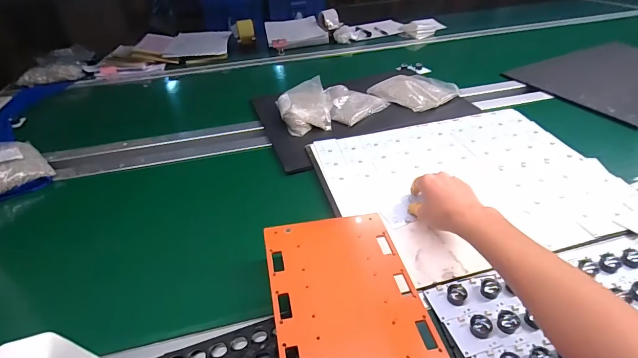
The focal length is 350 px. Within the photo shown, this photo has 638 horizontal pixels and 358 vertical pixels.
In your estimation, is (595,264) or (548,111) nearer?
(595,264)

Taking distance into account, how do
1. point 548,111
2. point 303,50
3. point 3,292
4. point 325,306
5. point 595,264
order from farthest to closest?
1. point 303,50
2. point 548,111
3. point 3,292
4. point 595,264
5. point 325,306

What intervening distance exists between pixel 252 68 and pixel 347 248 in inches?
36.70

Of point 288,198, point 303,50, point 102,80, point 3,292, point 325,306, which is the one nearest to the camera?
point 325,306

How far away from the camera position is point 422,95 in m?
0.826

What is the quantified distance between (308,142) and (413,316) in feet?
1.414

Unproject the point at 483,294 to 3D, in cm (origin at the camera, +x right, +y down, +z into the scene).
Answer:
(20.3, 14.3, 43.0)

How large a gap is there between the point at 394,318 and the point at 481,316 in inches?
4.16

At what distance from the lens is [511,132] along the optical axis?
0.714 meters

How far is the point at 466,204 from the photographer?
0.427m

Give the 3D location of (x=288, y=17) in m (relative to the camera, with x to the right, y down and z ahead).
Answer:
(-0.199, -1.061, 2.279)

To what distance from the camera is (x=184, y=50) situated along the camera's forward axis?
3.918 ft

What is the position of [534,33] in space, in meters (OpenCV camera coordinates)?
(0.849, -0.573, 1.369)

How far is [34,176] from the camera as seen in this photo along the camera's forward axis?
670mm

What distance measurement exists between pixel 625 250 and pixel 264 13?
2340 mm

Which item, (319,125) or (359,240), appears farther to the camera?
(319,125)

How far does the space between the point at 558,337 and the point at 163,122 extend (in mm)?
1153

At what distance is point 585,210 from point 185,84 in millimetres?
1100

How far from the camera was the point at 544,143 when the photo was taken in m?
0.680

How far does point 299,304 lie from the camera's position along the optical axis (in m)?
0.376

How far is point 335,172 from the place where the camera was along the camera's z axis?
63.8cm

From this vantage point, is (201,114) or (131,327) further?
(201,114)

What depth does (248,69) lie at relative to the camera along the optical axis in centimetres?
119.6
